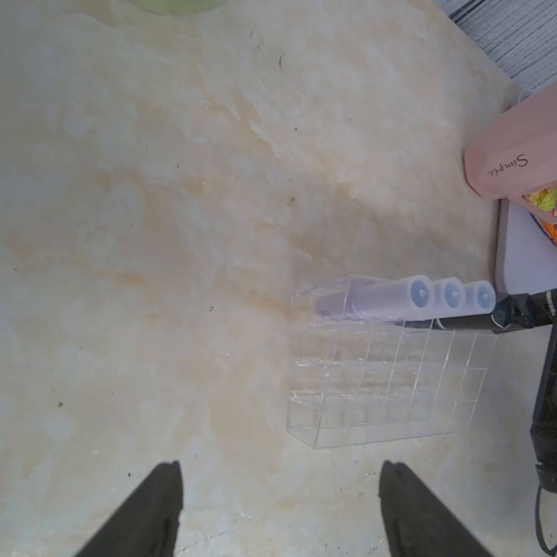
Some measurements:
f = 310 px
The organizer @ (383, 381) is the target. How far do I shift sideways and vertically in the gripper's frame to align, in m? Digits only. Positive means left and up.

(-0.093, -0.089)

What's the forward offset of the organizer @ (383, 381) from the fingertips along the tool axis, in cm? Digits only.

13.9

